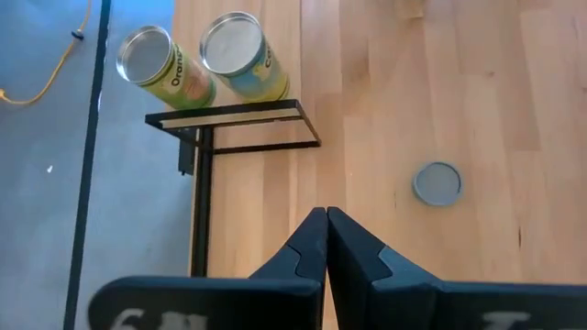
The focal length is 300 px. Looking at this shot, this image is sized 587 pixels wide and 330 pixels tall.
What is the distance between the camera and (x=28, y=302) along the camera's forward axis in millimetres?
1607

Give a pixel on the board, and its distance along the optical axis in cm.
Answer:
[228,115], 36.1 cm

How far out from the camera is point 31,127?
1.856 metres

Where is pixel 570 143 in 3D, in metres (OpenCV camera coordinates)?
(0.390, -0.035, 0.417)

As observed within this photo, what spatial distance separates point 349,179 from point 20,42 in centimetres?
266.1

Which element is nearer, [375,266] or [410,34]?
[375,266]

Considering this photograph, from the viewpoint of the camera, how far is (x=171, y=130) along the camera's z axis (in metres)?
0.417

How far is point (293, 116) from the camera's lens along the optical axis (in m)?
0.359

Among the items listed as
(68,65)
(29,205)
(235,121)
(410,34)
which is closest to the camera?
(235,121)

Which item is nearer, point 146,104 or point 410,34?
point 410,34

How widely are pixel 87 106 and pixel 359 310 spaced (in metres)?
2.164

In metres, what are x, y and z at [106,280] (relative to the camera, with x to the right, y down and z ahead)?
(-0.975, 0.577, 1.513)

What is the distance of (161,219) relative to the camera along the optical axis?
1.500 m

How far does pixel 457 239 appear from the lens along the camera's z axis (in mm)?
429

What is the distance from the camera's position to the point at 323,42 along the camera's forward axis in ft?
1.777

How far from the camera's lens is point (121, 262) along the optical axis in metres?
1.511

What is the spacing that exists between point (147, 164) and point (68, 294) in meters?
0.802

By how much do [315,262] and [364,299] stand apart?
0.013 meters
